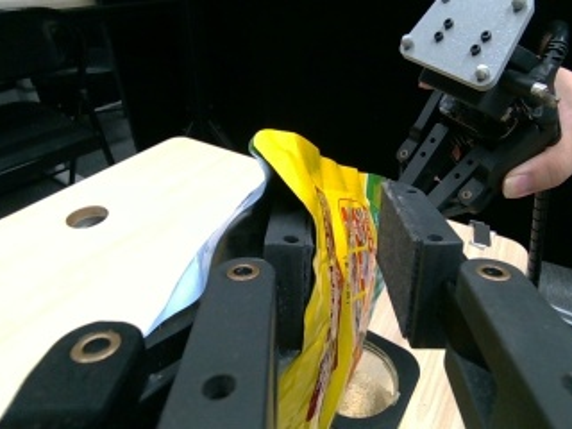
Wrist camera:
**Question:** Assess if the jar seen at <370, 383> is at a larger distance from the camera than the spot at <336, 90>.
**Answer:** No.

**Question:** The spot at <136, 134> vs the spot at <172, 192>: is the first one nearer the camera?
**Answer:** No.

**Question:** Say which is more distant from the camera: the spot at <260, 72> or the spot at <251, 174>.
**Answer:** The spot at <260, 72>.

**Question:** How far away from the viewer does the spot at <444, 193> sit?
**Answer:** 20.9 cm.

